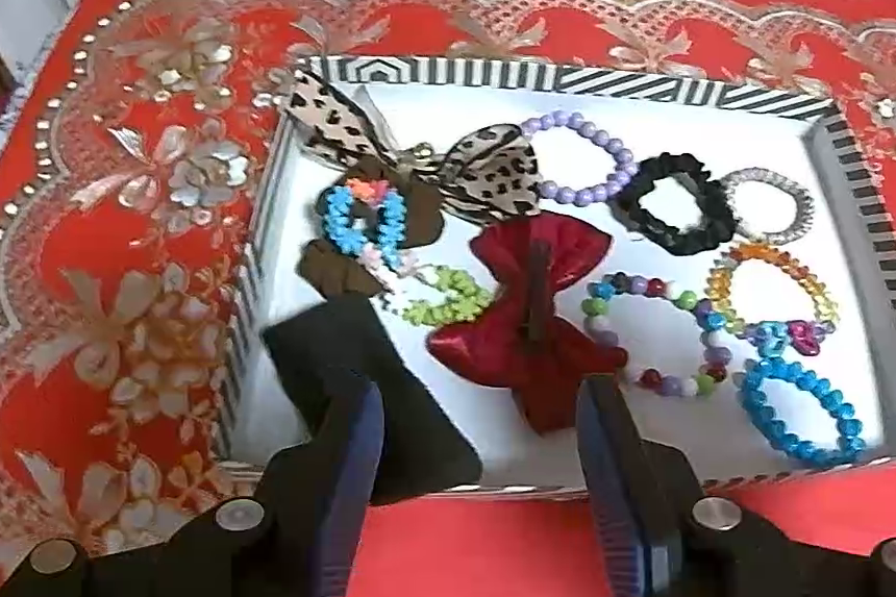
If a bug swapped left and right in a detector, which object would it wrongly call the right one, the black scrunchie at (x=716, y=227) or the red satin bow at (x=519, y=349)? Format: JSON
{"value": "the red satin bow"}
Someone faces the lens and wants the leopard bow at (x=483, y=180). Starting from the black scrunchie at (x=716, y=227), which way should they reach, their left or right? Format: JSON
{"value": "right"}
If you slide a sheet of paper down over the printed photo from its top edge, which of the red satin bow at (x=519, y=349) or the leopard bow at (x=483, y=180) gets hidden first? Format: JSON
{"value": "the leopard bow"}
